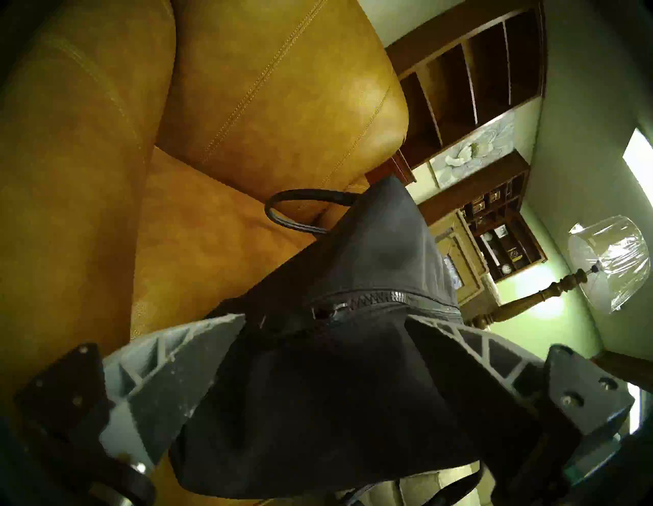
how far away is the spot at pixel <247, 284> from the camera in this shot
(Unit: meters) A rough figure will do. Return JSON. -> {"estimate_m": 0.36}
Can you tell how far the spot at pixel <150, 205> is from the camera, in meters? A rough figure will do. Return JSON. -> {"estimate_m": 0.30}
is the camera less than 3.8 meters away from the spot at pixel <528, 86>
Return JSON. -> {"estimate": true}
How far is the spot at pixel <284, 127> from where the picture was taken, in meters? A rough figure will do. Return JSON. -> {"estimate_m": 0.49}
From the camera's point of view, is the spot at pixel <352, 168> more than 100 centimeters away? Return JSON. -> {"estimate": false}
